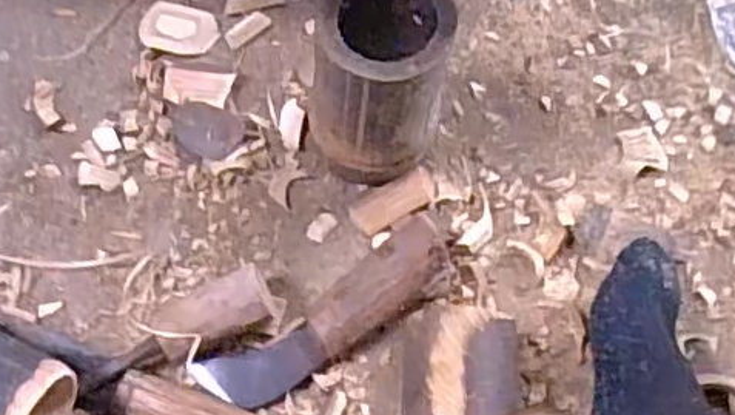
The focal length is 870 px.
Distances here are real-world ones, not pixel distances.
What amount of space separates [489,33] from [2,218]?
41.1 centimetres

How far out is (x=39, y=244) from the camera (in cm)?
65.0

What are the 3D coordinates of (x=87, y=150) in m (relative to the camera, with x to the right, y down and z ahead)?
(-0.215, -0.044, 0.677)

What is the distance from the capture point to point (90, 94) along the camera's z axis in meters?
0.695

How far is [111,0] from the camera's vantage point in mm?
731

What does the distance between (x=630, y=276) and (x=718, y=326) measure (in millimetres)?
108

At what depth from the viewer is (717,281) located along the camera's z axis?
0.657m

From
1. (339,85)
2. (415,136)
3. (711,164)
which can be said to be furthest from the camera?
(711,164)

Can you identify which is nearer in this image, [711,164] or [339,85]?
[339,85]

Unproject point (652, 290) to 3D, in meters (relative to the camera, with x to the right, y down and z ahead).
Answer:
(0.188, 0.055, 0.571)

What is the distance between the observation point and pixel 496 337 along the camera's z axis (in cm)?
59.5

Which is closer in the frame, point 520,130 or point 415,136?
point 415,136

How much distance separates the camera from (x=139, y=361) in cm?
61.3

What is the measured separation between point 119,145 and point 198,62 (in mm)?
92

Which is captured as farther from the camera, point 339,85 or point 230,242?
point 230,242

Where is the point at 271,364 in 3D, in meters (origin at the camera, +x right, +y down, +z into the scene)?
(-0.067, 0.111, 0.619)

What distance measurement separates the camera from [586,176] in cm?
68.5

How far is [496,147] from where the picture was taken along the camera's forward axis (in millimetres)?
691

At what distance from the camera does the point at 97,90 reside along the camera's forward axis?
0.697 meters

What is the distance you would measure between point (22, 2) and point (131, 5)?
8.9 centimetres

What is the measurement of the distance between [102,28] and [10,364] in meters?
0.298

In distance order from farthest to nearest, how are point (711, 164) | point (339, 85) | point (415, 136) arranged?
point (711, 164), point (415, 136), point (339, 85)
